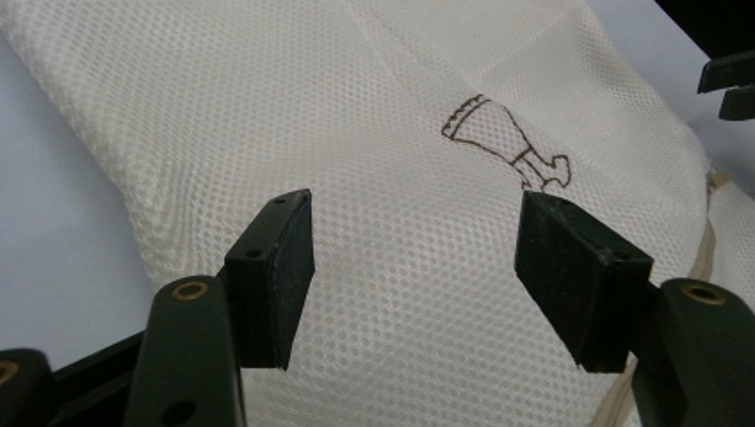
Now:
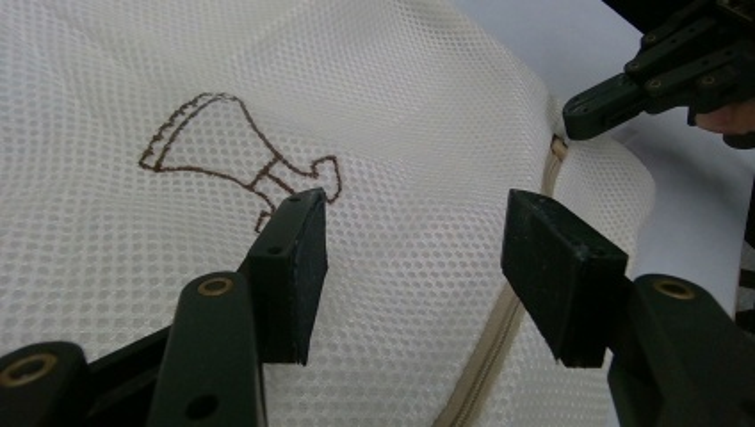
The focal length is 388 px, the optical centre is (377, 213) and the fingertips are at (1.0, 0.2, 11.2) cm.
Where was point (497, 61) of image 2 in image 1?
[660, 114]
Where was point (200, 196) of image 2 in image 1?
[481, 162]
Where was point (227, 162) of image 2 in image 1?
[497, 144]
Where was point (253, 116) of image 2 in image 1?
[514, 117]
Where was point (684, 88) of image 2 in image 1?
out of view
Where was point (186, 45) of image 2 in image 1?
[458, 58]
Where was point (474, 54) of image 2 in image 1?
[641, 105]
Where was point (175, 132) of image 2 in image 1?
[465, 116]
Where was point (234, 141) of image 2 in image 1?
[503, 131]
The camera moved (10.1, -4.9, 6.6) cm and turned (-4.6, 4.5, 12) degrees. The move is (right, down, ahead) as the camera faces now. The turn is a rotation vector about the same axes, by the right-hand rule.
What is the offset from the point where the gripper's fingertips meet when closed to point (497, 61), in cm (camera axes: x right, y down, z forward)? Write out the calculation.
Match in image 1: (660, 114)
Lens distortion: small
Corrected for the turn = (660, 114) rotated by (4.6, -4.5, -12) degrees = (595, 33)
Shift in x = 595 − 497 = 98 px
Pixels from centre = 595 − 377 = 218 px
Depth = (focal length × move right − pixels from centre × move ahead) / shift = (388 × 10.1 − 218 × 6.6) / 98 = (3918.8 − 1438.8) / 98 = 2480 / 98 = 25.3 cm
Right of the camera = (x − centre x) × depth / focal length = (497 − 377) × 25.3 / 388 = 7.8 cm
Down from the camera = (y − centre y) × depth / focal length = (61 − 213) × 25.3 / 388 = -9.9 cm
Offset = (right, down, depth) − fingertips = (7.8, -9.9, 25.3) − (1.0, 0.2, 11.2) = (6.8, -10.1, 14.1) cm
Between the fingers? no
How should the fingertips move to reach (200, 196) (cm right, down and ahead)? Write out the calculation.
Match in image 1: (481, 162)
Lens distortion: small
Corrected for the turn = (481, 162) rotated by (4.6, -4.5, -12) degrees = (435, 114)
Shift in x = 435 − 200 = 235 px
Pixels from centre = 435 − 377 = 58 px
Depth = (focal length × move right − pixels from centre × move ahead) / shift = (388 × 10.1 − 58 × 6.6) / 235 = (3918.8 − 382.8) / 235 = 3536 / 235 = 15.0 cm
Right of the camera = (x − centre x) × depth / focal length = (200 − 377) × 15.0 / 388 = -6.8 cm
Down from the camera = (y − centre y) × depth / focal length = (196 − 213) × 15.0 / 388 = -0.7 cm
Offset = (right, down, depth) − fingertips = (-6.8, -0.7, 15.0) − (1.0, 0.2, 11.2) = (-7.8, -0.9, 3.8) cm
Between the fingers? no
